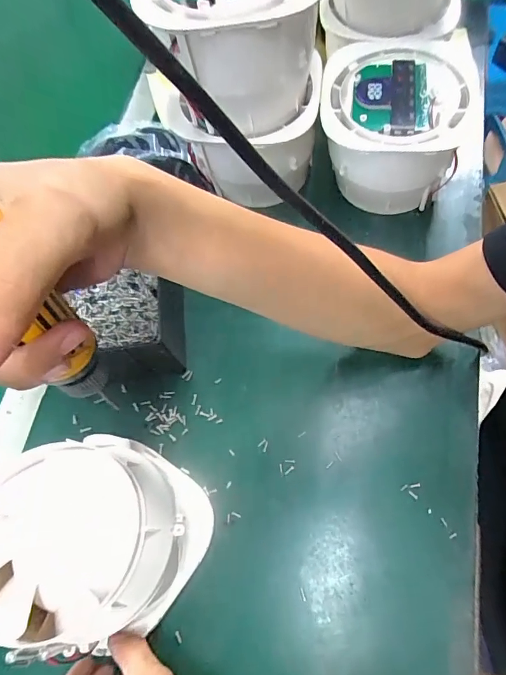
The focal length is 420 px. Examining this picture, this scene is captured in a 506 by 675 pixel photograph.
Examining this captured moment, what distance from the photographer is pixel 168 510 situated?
0.976ft

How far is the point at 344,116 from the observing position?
1.240ft

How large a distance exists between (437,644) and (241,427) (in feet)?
0.733

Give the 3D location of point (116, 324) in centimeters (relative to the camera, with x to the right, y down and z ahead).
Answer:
(-11.5, -0.8, 38.8)

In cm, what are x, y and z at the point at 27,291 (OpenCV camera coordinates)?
(-6.2, -1.2, 12.8)

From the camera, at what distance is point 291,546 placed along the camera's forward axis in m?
0.330

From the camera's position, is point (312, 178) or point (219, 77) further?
point (312, 178)

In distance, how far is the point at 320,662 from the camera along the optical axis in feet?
0.969

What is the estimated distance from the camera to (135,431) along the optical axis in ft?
1.272

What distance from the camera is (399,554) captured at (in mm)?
311

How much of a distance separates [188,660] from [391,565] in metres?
0.167

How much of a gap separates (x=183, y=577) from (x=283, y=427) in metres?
0.140

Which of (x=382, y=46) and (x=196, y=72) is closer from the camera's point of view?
(x=196, y=72)

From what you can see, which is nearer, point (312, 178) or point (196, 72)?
point (196, 72)

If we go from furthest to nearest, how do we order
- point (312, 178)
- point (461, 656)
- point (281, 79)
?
point (312, 178) > point (281, 79) > point (461, 656)

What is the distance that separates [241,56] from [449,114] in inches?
7.38

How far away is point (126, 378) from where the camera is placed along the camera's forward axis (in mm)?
411

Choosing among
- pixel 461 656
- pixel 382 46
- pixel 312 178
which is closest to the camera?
pixel 461 656

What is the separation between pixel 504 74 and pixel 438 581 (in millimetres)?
1122

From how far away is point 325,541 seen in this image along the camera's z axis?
32.6cm

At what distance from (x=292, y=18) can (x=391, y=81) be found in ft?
0.411

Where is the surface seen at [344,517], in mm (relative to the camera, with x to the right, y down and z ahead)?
(77, 149, 330)

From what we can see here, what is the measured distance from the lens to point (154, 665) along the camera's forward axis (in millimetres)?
278
